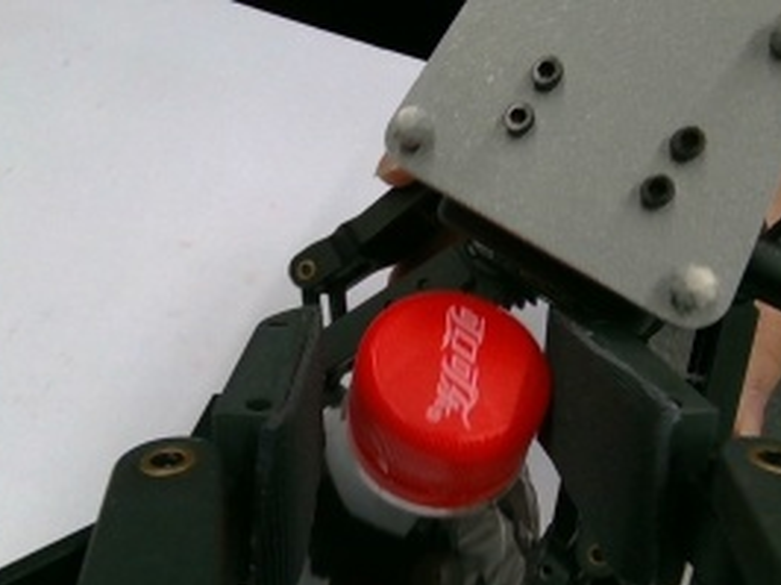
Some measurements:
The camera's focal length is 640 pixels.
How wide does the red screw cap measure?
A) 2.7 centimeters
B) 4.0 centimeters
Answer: A
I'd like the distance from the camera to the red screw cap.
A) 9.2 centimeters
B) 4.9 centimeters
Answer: A
